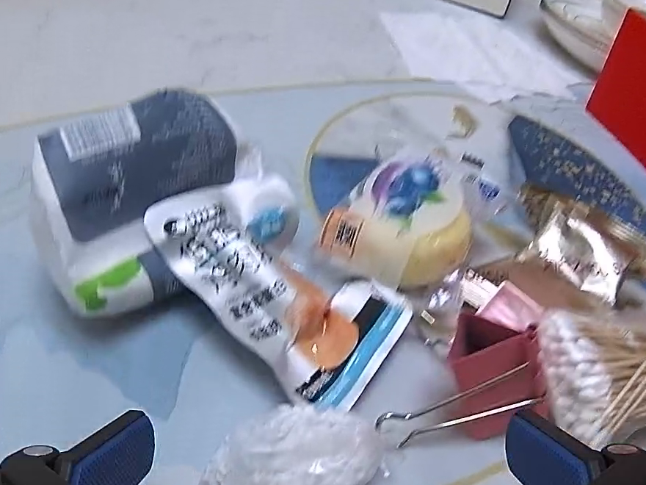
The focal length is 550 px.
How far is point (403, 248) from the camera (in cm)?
23.5
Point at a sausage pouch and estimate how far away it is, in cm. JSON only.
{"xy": [264, 295], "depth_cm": 22.4}
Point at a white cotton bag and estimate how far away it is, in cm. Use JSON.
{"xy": [294, 464], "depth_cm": 16.7}
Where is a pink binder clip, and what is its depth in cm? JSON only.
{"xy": [492, 375], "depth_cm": 19.3}
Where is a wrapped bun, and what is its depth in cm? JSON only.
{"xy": [396, 228], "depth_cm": 23.6}
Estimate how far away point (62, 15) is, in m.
0.431
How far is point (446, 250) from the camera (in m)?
0.239
